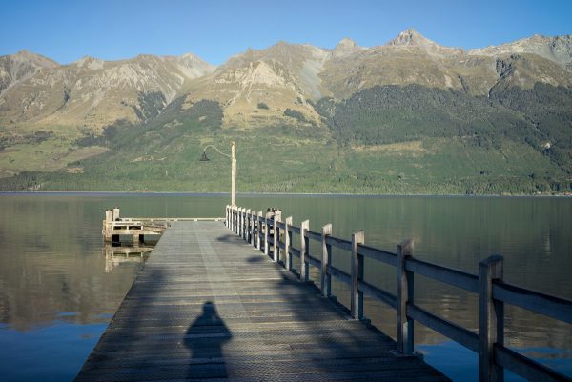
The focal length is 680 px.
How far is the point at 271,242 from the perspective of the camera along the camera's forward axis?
23422 mm

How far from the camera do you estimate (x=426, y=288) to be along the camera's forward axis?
26.6 metres

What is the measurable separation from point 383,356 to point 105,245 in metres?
37.5

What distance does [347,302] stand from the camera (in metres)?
22.4

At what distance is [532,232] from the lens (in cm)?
6309

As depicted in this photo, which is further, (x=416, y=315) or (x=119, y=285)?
(x=119, y=285)

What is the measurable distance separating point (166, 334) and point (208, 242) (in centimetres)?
1956

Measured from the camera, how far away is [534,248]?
47312mm

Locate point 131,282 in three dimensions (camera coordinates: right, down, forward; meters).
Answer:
(-6.29, 3.72, 27.67)

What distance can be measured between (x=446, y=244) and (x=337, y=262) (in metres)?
15.5

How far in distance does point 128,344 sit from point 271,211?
21098 millimetres

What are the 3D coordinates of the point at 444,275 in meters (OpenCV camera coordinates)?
(1.76, 0.94, 7.55)

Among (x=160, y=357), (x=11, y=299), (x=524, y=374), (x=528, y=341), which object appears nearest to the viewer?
(x=524, y=374)

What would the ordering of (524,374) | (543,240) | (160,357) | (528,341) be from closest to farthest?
(524,374)
(160,357)
(528,341)
(543,240)

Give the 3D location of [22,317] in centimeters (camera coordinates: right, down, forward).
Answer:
(-755, 363, 1952)

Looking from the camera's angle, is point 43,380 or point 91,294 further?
point 91,294

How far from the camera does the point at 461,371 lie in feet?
47.7

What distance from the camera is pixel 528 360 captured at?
5.87 metres

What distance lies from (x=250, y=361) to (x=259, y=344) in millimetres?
933

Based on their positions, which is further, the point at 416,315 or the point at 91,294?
the point at 91,294

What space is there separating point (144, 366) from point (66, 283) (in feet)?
67.4

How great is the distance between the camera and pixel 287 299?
512 inches

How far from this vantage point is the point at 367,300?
22.8 m
